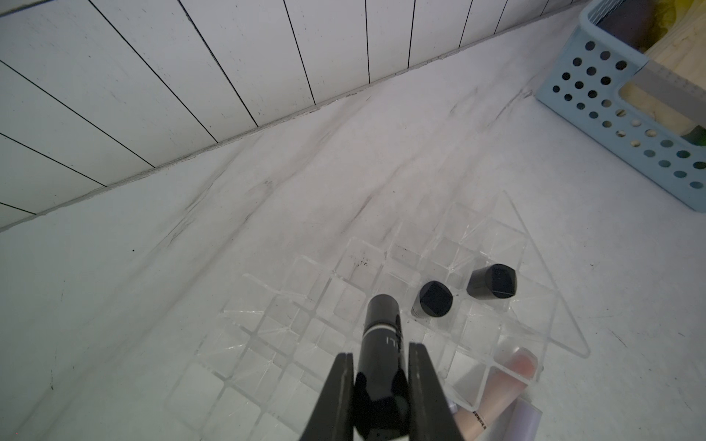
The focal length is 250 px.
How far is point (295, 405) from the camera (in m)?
0.195
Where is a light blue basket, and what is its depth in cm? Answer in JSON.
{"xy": [596, 63], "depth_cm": 21.6}
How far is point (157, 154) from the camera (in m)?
0.278
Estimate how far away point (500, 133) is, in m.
0.267
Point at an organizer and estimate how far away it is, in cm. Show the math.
Pixel: (246, 391)
Edges: (166, 407), (551, 277)
Span in the image = sqrt((551 - 166)^2 + (407 - 277)^2) = 406 px
Real span ≈ 34.0 cm
Distance = focal length * real span / span in the image = 250 * 34.0 / 406 = 20.9 cm
